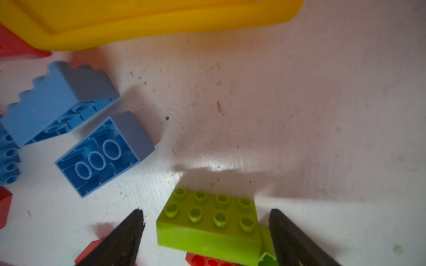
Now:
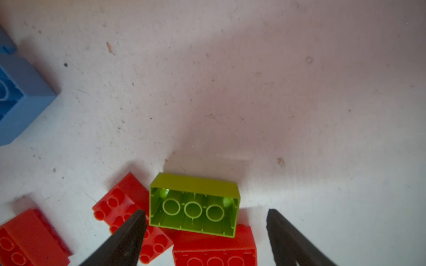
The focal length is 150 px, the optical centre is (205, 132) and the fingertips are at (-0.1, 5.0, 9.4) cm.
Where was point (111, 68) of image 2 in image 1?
[217, 127]
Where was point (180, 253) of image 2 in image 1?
out of view
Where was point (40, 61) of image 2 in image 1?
[141, 111]
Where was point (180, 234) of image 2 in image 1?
out of view
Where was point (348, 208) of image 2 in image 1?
out of view
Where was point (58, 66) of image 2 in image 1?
[159, 118]
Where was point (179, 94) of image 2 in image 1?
[290, 164]
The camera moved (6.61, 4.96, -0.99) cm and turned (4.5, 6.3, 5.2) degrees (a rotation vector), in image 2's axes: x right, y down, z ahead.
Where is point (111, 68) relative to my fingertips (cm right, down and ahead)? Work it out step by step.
Match in image 1: (217, 127)
Lens distortion: small
Corrected for the turn = (217, 127) rotated by (-4.5, -6.3, -5.2) degrees = (201, 138)
Disparity in x = 201 - 111 = 90 px
Pixels from centre = 201 - 205 = -4 px
Depth = (focal length * move right - pixels from centre * move ahead) / disparity = (150 * 6.61 - (-4) * (-0.99)) / 90 = (991.5 - 3.96) / 90 = 987.54 / 90 = 11.0 cm
Right of the camera ~ -6.9 cm
Down from the camera ~ -4.4 cm
Offset = (right, down, depth) - fingertips = (-6.9, -4.4, 11.0) - (-0.1, 5.0, 9.4) = (-6.8, -9.4, 1.6) cm
Between the fingers? no
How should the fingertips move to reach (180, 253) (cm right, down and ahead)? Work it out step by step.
Match in image 1: out of view, so can't triangulate
Depth by eye ~ 11.8 cm
Right of the camera ~ -1.9 cm
Down from the camera ~ 9.0 cm
Offset = (right, down, depth) - fingertips = (-1.9, 9.0, 11.8) - (-0.1, 5.0, 9.4) = (-1.8, 4.0, 2.4) cm
Between the fingers? no
